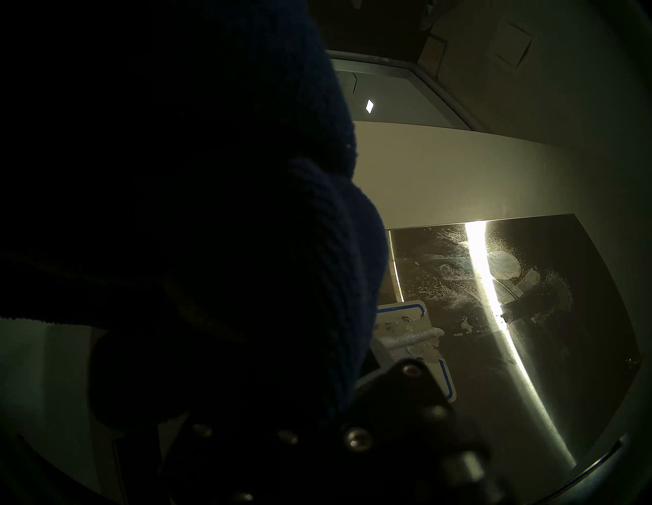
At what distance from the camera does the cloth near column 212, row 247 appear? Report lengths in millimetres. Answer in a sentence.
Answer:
The cloth near column 212, row 247 lies at roughly 57 mm from the camera.
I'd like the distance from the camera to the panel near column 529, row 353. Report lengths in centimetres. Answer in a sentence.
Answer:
The z-distance from the camera to the panel near column 529, row 353 is 20 cm.
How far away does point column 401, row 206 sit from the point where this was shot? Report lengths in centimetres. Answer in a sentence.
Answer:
In camera coordinates, point column 401, row 206 has a depth of 35 cm.
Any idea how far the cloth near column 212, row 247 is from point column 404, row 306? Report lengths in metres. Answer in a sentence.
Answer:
The straight-line distance between the cloth near column 212, row 247 and point column 404, row 306 is 0.19 m.
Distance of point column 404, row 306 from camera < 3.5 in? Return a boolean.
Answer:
False
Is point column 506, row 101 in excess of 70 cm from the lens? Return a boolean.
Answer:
True
